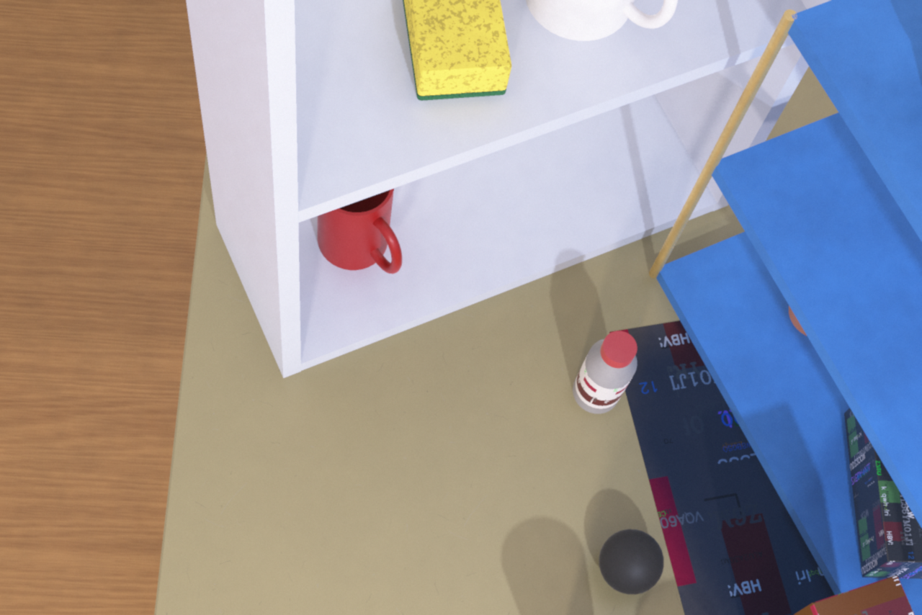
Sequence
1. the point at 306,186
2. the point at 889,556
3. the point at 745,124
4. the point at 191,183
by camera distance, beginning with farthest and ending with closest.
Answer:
the point at 191,183 → the point at 745,124 → the point at 889,556 → the point at 306,186

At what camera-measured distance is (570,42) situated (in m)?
1.105

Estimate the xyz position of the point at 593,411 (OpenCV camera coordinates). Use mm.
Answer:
(124, 97, 1328)

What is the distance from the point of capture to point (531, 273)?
1364 millimetres

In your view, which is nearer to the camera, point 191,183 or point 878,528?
point 878,528

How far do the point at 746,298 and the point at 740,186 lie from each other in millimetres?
220

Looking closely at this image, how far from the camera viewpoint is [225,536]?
1.253 m

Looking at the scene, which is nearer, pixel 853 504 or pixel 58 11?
pixel 853 504

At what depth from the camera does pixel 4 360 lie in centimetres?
228.1

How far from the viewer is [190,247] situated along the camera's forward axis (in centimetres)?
239.0

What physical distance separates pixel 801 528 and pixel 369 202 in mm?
500

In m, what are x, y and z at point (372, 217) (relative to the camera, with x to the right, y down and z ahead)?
(-0.078, -0.079, 1.255)

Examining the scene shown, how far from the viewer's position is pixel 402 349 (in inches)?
52.71

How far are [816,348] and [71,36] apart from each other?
1.769 metres

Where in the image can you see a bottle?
(606,372)

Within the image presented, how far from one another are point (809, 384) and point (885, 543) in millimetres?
181

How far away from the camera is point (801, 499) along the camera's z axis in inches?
51.27

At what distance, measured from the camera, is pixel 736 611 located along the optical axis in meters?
1.271
